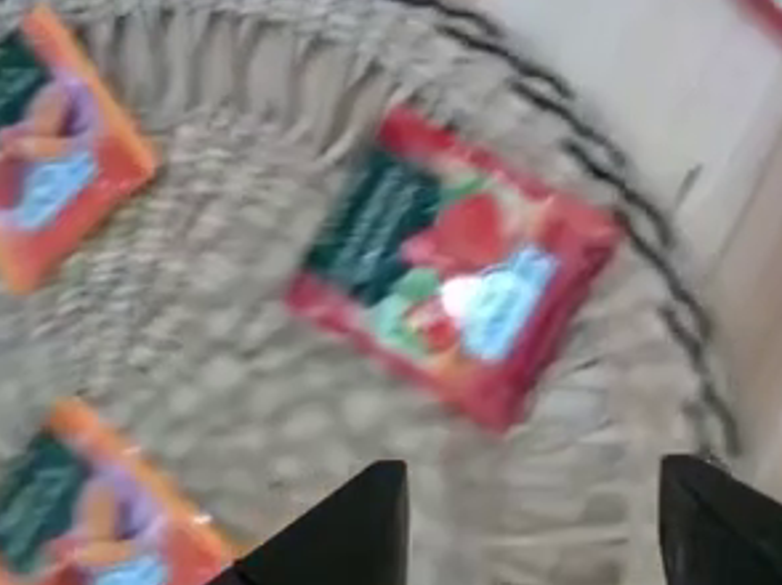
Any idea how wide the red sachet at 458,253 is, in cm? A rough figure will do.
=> 7 centimetres
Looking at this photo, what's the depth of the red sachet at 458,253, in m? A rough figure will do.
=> 0.24 metres
